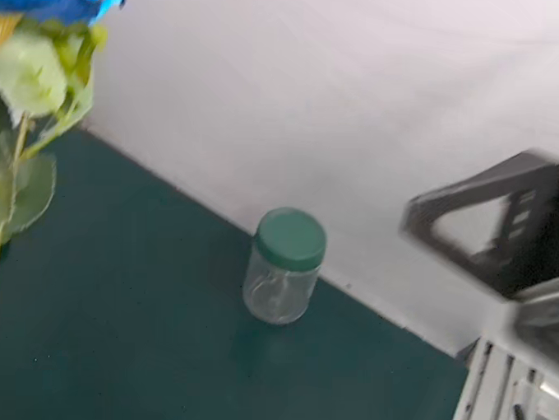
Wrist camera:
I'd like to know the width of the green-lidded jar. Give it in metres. 0.079
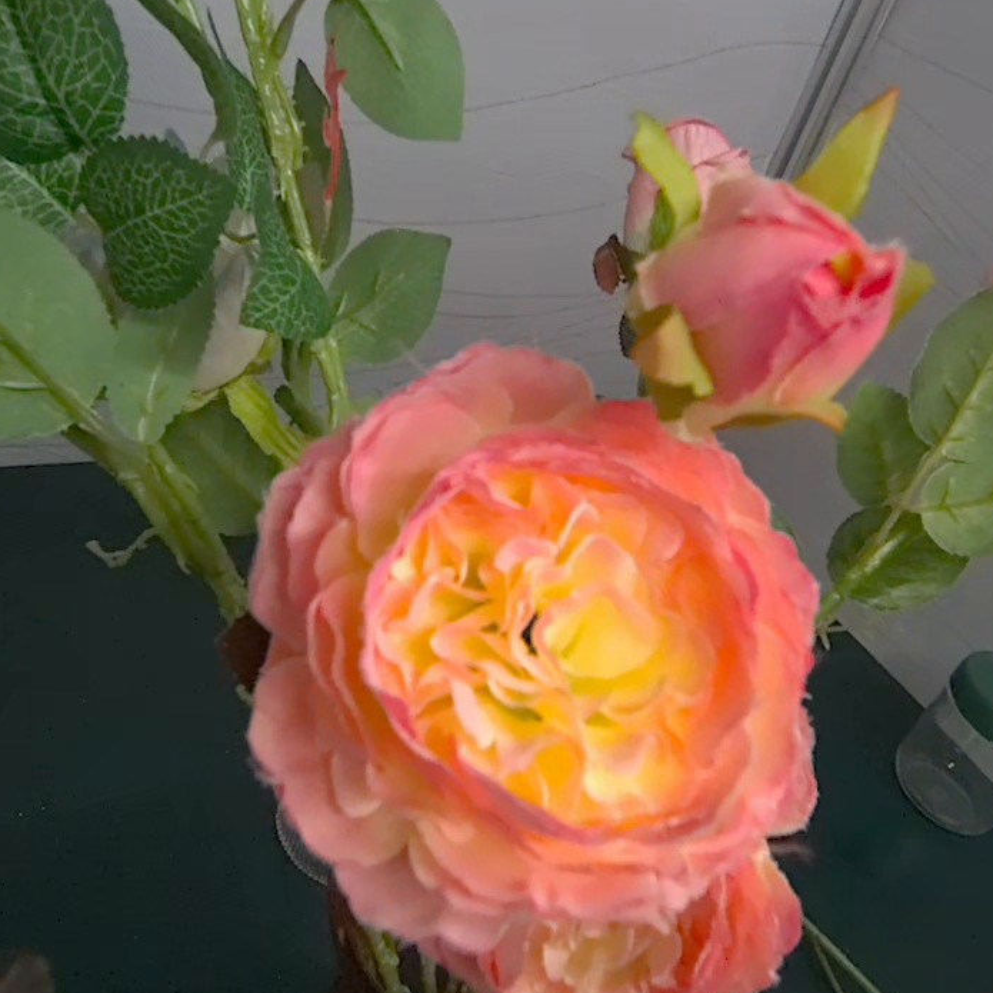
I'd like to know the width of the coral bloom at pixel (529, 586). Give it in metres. 0.077
